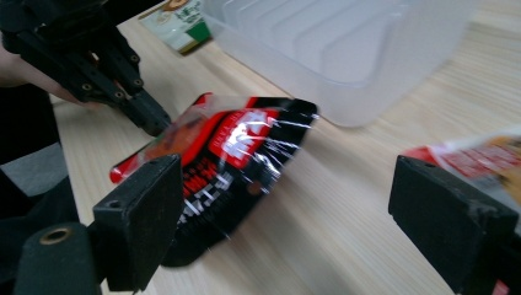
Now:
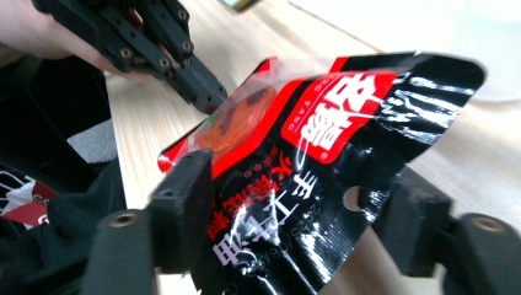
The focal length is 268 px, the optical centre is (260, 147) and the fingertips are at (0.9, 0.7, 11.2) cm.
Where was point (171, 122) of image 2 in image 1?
[121, 144]
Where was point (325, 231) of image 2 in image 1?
[235, 206]
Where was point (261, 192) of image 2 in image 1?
[194, 186]
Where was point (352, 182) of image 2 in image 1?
[253, 179]
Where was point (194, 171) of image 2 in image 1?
[154, 178]
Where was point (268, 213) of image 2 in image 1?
[199, 199]
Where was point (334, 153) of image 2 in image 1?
[243, 160]
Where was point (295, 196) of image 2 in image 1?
[218, 187]
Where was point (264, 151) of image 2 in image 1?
[197, 160]
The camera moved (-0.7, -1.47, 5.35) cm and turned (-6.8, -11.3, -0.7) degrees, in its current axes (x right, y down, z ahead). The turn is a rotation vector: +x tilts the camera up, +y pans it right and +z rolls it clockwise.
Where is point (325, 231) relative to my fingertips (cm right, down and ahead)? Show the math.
Match in image 1: (235, 206)
Lens distortion: small
Corrected for the turn = (235, 206) rotated by (6.8, 11.3, 0.7) degrees = (288, 173)
Disparity in y = 173 - 231 = -58 px
Pixels from centre = 173 - 147 = 26 px
Depth = (focal length * move down - pixels from centre * move ahead) / disparity = (268 * (-1.47) - 26 * 5.35) / (-58) = (-393.96 - 139.1) / (-58) = -533.06 / (-58) = 9.2 cm
Right of the camera = (x - centre x) * depth / focal length = (325 - 260) * 9.2 / 268 = 2.2 cm
Down from the camera = (y - centre y) * depth / focal length = (231 - 147) * 9.2 / 268 = 2.9 cm
Offset = (right, down, depth) - fingertips = (2.2, 2.9, 9.2) - (0.9, 0.7, 11.2) = (1.3, 2.2, -2.0) cm
Between the fingers? maybe
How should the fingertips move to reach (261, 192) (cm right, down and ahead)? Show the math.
Match in image 1: (194, 186)
Lens distortion: small
Corrected for the turn = (194, 186) rotated by (6.8, 11.3, 0.7) degrees = (248, 153)
Disparity in y = 153 - 192 = -39 px
Pixels from centre = 153 - 147 = 6 px
Depth = (focal length * move down - pixels from centre * move ahead) / disparity = (268 * (-1.47) - 6 * 5.35) / (-39) = (-393.96 - 32.1) / (-39) = -426.06 / (-39) = 10.9 cm
Right of the camera = (x - centre x) * depth / focal length = (261 - 260) * 10.9 / 268 = 0.0 cm
Down from the camera = (y - centre y) * depth / focal length = (192 - 147) * 10.9 / 268 = 1.8 cm
Offset = (right, down, depth) - fingertips = (0.0, 1.8, 10.9) - (0.9, 0.7, 11.2) = (-0.9, 1.1, -0.3) cm
Between the fingers? maybe
